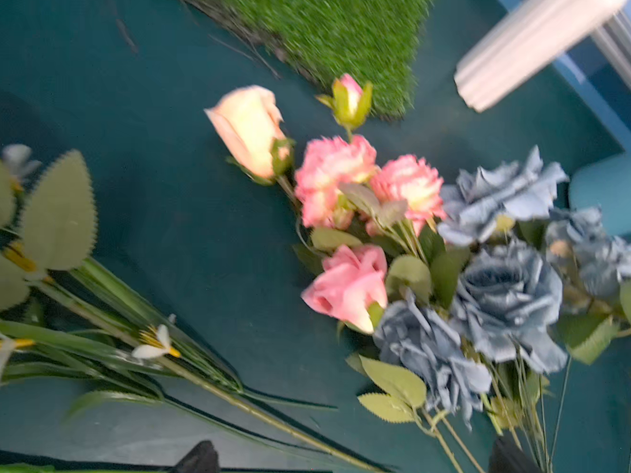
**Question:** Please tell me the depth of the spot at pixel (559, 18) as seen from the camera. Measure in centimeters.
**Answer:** 25.8 centimeters

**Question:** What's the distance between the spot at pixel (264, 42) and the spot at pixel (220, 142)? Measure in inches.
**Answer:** 3.6 inches

